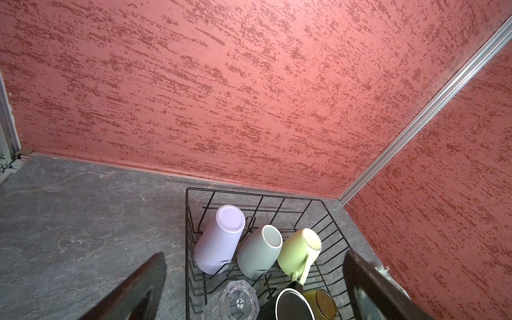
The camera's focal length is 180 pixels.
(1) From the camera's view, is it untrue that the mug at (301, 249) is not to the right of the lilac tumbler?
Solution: Yes
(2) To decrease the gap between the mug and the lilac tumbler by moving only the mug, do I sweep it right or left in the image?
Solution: Left
